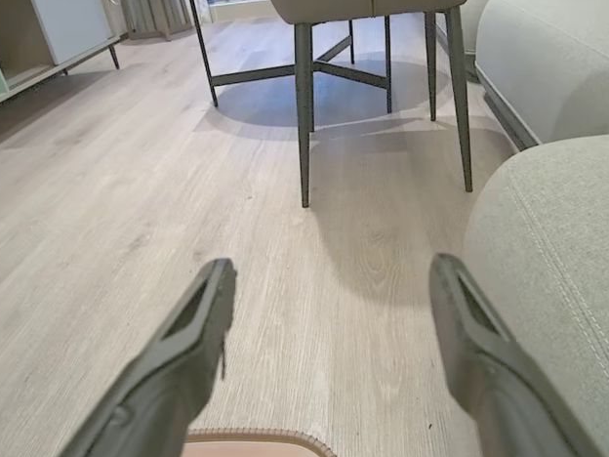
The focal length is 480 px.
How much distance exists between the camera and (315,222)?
108.6 centimetres

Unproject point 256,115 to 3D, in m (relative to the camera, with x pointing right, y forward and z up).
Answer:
(-0.172, 1.727, 0.408)

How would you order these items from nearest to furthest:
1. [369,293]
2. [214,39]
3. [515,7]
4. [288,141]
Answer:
[369,293] < [515,7] < [288,141] < [214,39]

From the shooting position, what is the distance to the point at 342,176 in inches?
49.41

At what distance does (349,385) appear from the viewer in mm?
715

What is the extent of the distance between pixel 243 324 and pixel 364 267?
251mm

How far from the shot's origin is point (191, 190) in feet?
4.310

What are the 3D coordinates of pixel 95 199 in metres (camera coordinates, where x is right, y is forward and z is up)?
(-0.571, 1.348, 0.081)

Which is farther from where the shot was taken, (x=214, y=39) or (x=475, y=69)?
(x=214, y=39)

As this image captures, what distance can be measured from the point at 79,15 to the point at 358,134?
1.713m

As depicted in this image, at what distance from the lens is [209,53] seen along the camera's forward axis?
275.5 centimetres

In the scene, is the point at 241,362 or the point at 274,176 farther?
the point at 274,176

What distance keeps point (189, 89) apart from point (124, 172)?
31.54 inches

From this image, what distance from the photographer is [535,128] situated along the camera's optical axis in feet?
3.391

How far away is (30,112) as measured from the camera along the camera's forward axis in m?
2.186

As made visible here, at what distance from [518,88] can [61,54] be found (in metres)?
1.981

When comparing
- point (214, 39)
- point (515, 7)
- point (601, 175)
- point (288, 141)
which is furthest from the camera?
point (214, 39)

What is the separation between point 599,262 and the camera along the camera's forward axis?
354mm

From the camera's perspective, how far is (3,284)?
1070mm

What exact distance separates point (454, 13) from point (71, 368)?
98.2 centimetres

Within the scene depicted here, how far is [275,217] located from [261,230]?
0.061 m

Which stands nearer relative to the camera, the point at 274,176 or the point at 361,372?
the point at 361,372

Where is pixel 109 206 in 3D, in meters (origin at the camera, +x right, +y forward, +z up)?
(-0.513, 1.304, 0.061)
